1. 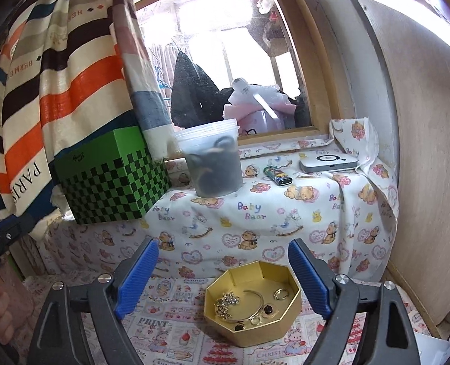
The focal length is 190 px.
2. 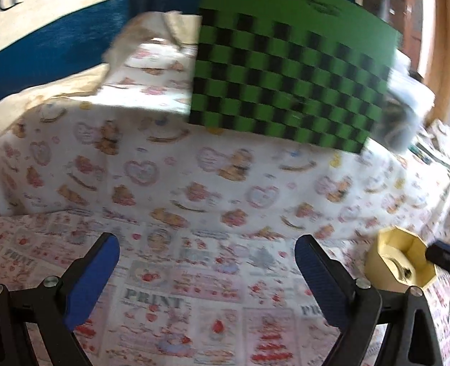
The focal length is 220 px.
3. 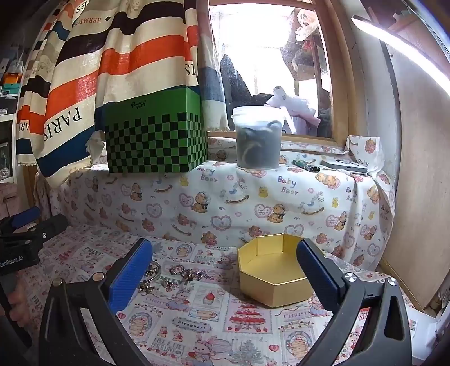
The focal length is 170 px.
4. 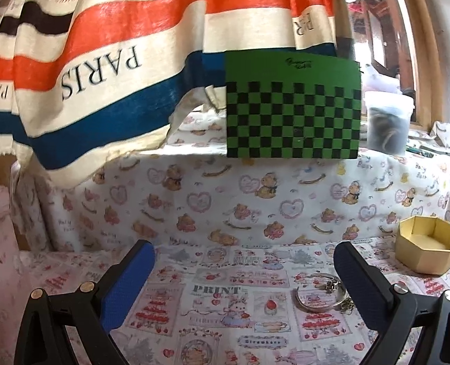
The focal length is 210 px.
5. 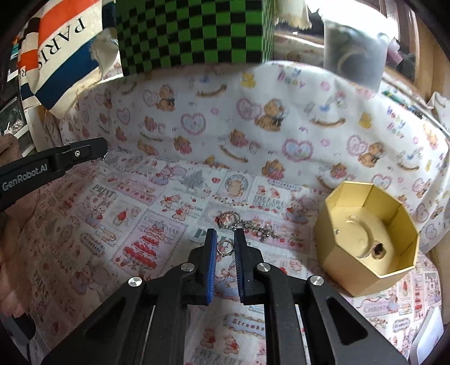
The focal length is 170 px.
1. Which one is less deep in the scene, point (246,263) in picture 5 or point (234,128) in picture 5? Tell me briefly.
Point (246,263) in picture 5 is the nearer one.
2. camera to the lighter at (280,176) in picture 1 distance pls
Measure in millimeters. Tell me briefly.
About 266 mm from the camera.
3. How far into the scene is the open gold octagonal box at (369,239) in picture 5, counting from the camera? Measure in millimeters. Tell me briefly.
It's roughly 139 mm from the lens.
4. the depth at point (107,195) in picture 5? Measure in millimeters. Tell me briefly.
Maybe 193 mm.
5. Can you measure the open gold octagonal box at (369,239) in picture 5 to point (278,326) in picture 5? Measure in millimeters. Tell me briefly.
Looks like 175 mm.
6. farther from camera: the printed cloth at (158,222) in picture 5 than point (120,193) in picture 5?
no
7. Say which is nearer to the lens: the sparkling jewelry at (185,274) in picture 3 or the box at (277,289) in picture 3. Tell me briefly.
It's the box.
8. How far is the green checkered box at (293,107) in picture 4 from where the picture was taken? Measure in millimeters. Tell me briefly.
That's 225 mm.
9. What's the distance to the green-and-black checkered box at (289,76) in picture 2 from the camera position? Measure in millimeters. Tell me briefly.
149 mm or so.
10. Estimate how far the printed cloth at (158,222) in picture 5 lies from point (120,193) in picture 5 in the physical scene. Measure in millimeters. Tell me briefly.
That's roughly 77 mm.
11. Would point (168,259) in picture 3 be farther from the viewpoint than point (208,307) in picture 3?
yes
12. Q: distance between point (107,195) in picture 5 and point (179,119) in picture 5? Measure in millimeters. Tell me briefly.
Best guess: 141 mm.
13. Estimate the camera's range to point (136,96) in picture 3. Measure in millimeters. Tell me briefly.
336 mm from the camera.
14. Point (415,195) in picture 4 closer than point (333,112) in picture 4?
no
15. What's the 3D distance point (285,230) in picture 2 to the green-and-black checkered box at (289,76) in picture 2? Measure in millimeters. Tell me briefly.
Approximately 195 mm.
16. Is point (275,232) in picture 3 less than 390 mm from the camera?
yes
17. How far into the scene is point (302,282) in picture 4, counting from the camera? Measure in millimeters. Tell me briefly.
That's 224 mm.
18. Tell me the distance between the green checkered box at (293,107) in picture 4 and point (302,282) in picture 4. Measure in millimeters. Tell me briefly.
Roughly 209 mm.
